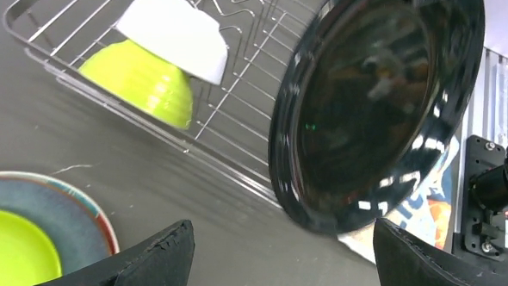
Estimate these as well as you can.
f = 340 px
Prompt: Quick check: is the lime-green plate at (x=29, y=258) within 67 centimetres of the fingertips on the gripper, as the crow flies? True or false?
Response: true

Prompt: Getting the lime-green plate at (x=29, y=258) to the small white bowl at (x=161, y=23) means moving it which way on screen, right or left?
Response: right

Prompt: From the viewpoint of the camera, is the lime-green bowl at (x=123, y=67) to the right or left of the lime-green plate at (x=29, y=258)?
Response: right

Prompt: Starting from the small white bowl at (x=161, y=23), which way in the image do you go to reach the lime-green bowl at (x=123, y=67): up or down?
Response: down

